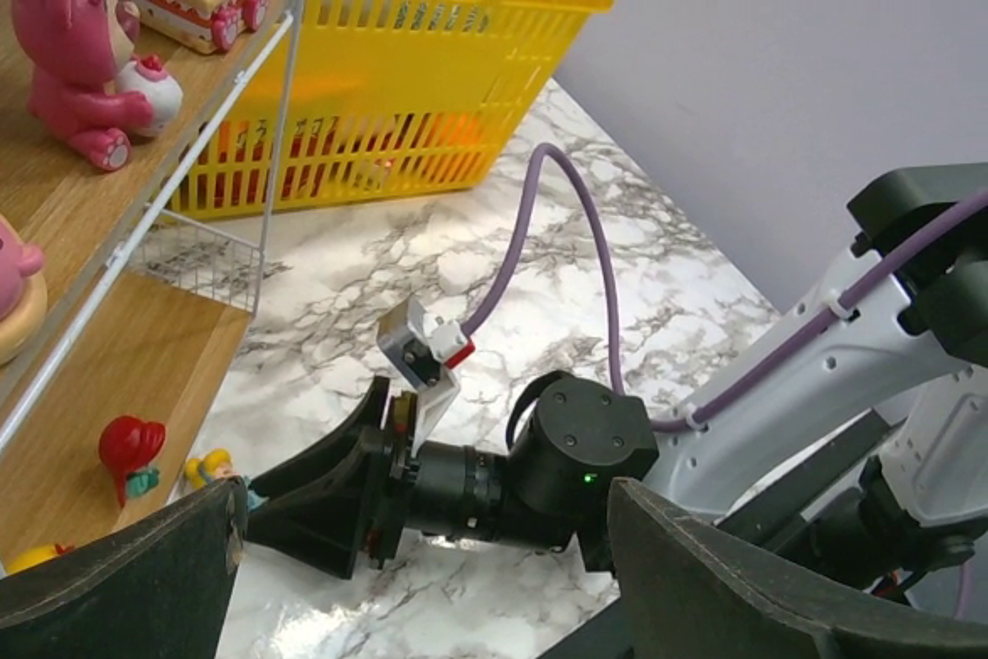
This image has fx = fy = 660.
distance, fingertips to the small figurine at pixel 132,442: 0.284 m
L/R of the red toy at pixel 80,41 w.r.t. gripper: left
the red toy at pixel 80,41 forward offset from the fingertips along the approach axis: 0.127 m
